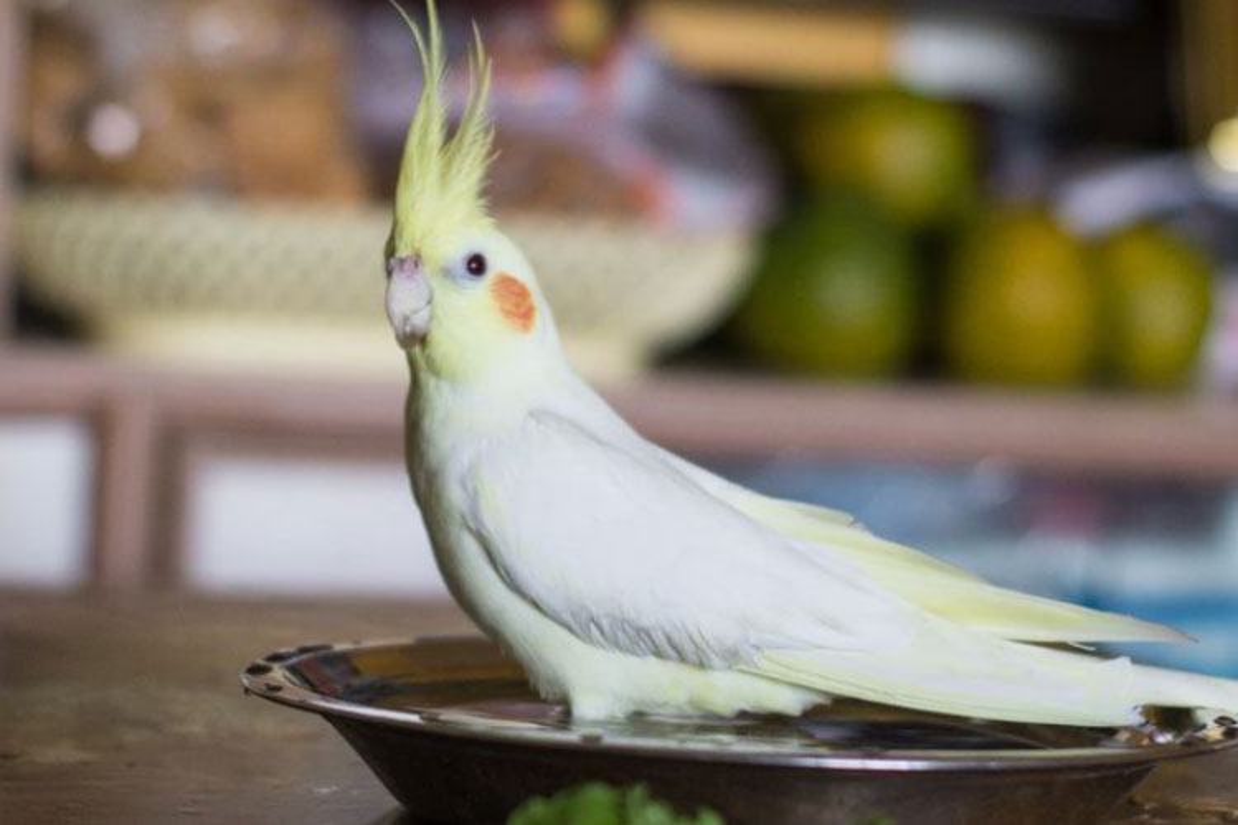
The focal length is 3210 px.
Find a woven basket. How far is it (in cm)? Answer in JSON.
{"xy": [340, 279], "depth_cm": 119.4}
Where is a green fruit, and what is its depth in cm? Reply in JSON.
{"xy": [834, 294], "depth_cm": 131.3}
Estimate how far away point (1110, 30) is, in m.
1.566
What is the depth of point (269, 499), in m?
1.248
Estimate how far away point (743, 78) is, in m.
1.503
